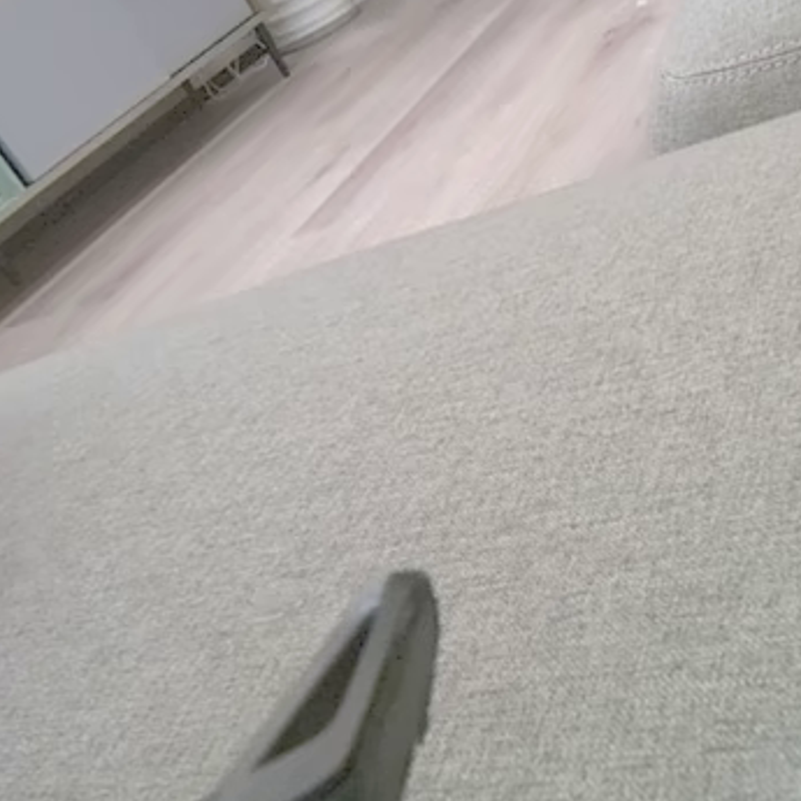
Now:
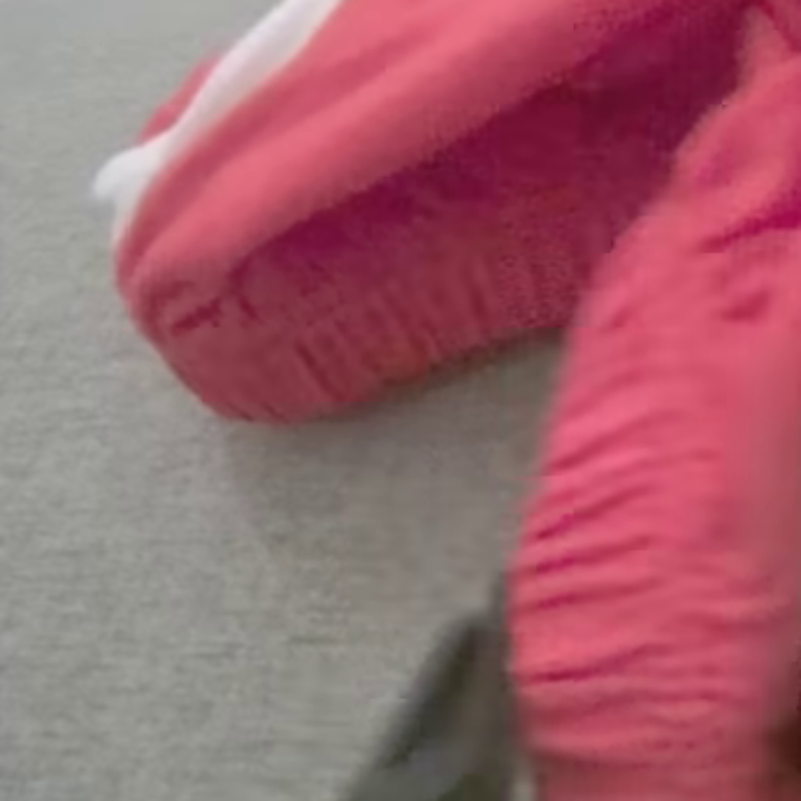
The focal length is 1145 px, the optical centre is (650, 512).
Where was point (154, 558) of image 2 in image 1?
[567, 692]
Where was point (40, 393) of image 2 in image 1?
[441, 567]
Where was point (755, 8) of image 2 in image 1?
moved
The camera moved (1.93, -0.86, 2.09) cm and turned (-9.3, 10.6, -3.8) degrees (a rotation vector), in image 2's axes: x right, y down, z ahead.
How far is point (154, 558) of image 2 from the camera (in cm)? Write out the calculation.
In image 1: (567, 692)
Lens distortion: small
Corrected for the turn = (567, 692) rotated by (9.3, -10.6, 3.8) degrees = (345, 494)
Disparity in x = 345 - 154 = 191 px
Pixels from centre = 345 - 650 = -305 px
Depth = (focal length * move right - pixels from centre * move ahead) / disparity = (1145 * 1.93 - (-305) * 2.09) / 191 = (2209.85 - (-637.45)) / 191 = 2847.3 / 191 = 14.9 cm
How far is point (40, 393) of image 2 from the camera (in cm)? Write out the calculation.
In image 1: (441, 567)
Lens distortion: small
Corrected for the turn = (441, 567) rotated by (9.3, -10.6, 3.8) degrees = (212, 356)
Disparity in x = 212 - 40 = 172 px
Pixels from centre = 212 - 650 = -438 px
Depth = (focal length * move right - pixels from centre * move ahead) / disparity = (1145 * 1.93 - (-438) * 2.09) / 172 = (2209.85 - (-915.42)) / 172 = 3125.27 / 172 = 18.2 cm
